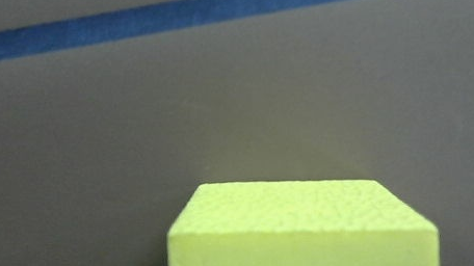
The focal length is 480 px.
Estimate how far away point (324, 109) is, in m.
0.164
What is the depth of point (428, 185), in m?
0.165
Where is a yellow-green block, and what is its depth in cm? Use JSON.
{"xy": [315, 257], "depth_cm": 10.3}
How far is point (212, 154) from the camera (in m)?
0.164
